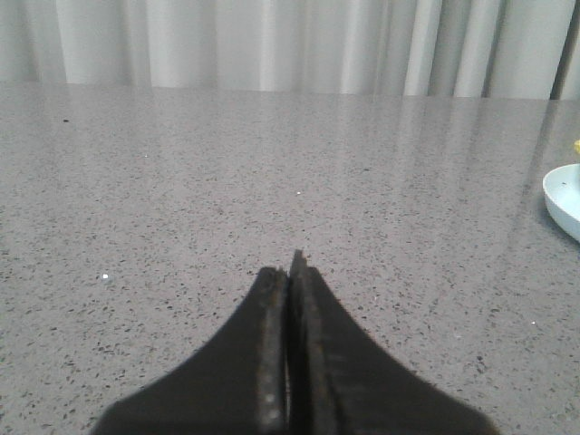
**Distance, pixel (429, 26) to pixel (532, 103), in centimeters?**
Roughly 20.3 centimeters.

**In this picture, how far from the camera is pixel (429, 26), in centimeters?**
Estimated at 69.2 centimeters.

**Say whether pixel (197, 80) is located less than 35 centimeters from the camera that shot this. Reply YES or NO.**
NO

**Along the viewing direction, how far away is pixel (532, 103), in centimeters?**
Roughly 70.4 centimeters.

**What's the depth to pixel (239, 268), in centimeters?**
26.4 centimeters from the camera.

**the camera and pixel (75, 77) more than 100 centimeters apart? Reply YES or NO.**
NO

